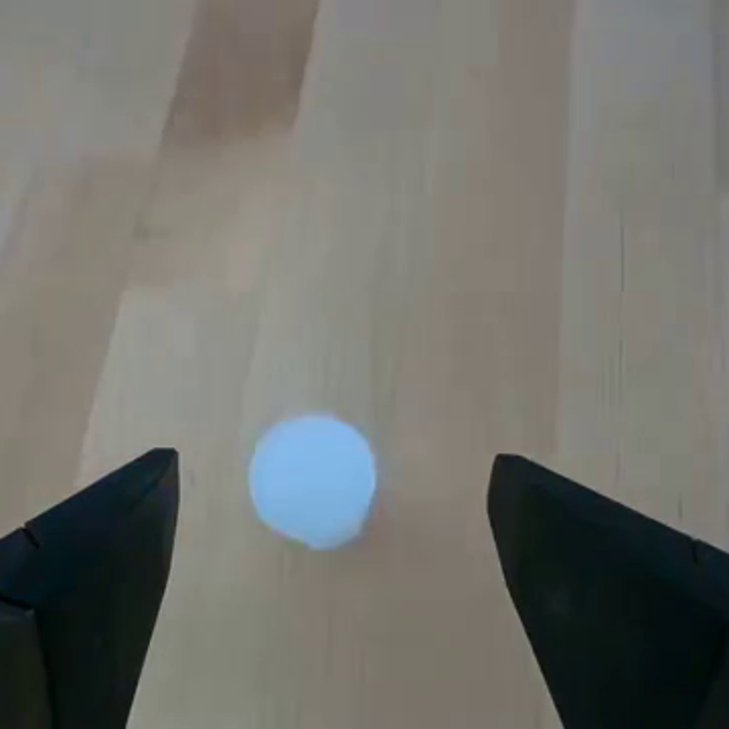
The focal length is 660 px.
### How far away from the viewer does the pink bottle at pixel (x=312, y=478) sit (metres)? Answer in JSON.
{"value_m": 0.133}

### how wide would u say the pink bottle at pixel (x=312, y=478) is
Measure in metres. Answer in JSON.
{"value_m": 0.027}

